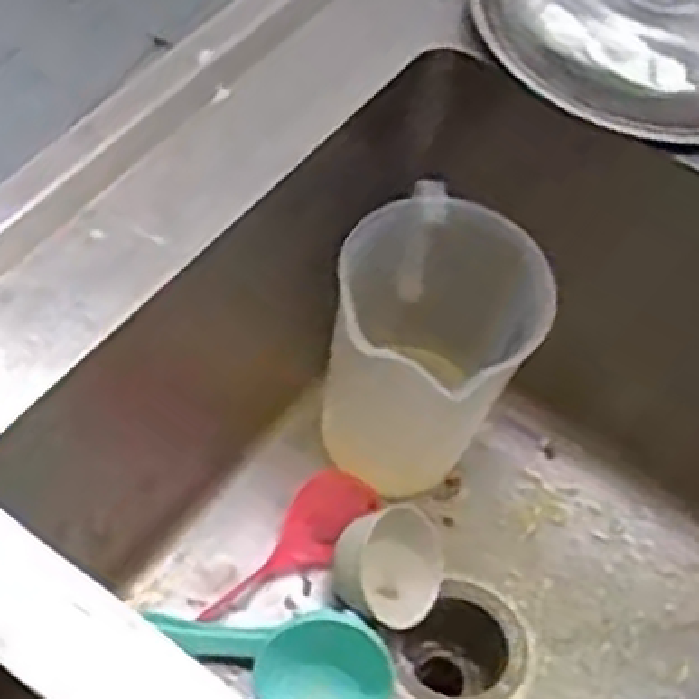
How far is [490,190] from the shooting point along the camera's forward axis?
899 millimetres

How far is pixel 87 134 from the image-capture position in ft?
2.303

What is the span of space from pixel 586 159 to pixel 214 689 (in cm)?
45.7

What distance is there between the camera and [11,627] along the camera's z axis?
1.924 ft

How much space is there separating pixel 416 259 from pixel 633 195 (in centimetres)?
15.3

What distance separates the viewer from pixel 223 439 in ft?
2.941

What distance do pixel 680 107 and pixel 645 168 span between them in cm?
4.6

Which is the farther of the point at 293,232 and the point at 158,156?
the point at 293,232

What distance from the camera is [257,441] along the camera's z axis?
2.959 ft

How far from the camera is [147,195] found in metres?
0.712

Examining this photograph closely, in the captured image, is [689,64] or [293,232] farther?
[293,232]

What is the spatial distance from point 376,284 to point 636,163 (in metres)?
0.206

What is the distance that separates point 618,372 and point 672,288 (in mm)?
103

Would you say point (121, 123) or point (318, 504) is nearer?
point (121, 123)

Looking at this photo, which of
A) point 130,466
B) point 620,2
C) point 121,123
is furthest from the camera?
point 130,466

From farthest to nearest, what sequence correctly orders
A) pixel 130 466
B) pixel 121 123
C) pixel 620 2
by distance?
pixel 130 466
pixel 620 2
pixel 121 123

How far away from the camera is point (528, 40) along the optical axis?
0.779 m

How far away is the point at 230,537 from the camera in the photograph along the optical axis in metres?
0.882

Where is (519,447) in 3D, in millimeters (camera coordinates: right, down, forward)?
(140, 83, 972)

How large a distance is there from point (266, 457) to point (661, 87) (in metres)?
0.387

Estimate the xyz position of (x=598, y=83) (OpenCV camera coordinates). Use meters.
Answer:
(0.152, -0.163, 0.752)

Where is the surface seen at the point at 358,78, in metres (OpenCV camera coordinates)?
(0.004, -0.202, 0.885)

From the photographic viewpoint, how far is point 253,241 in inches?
36.17
